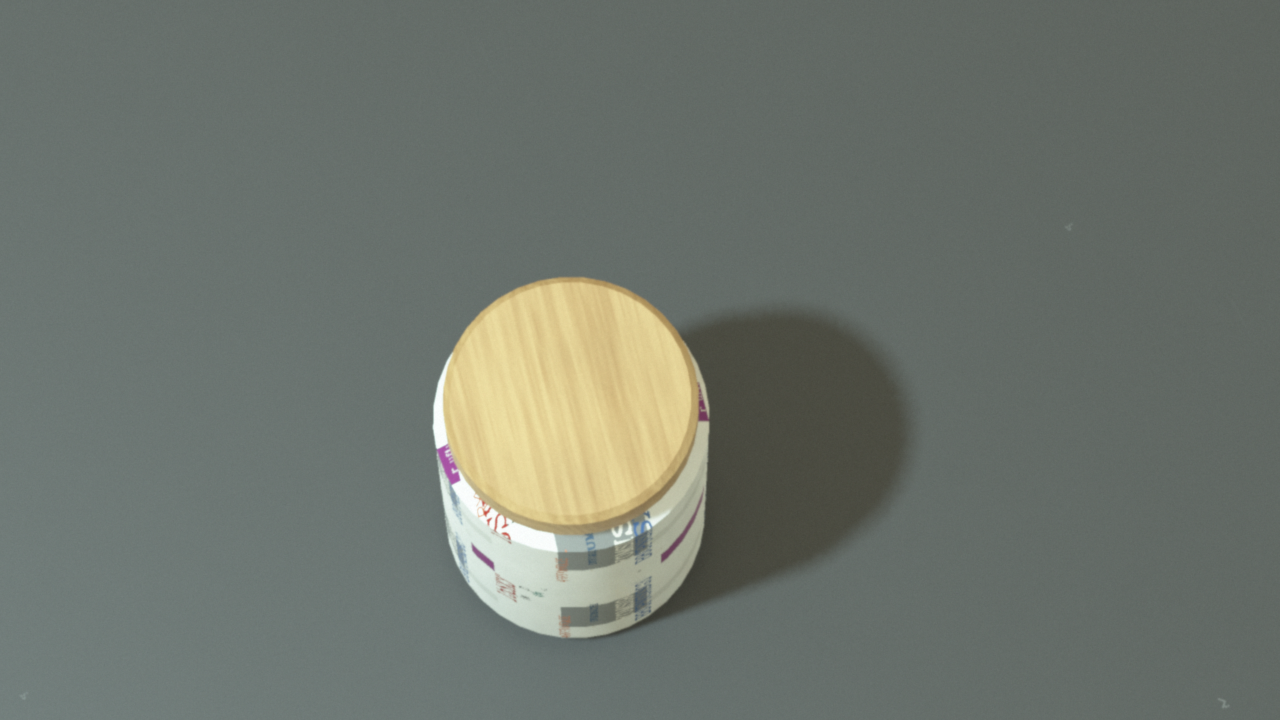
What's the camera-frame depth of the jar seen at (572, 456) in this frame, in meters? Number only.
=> 1.43
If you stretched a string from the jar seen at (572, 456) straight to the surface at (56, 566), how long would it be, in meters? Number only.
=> 0.19
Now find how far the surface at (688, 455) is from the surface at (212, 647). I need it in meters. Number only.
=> 0.18
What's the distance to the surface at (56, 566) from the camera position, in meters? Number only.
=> 1.55
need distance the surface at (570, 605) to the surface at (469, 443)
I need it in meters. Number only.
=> 0.09
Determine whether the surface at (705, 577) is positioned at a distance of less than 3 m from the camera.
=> Yes
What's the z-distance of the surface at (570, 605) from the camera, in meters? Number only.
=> 1.50
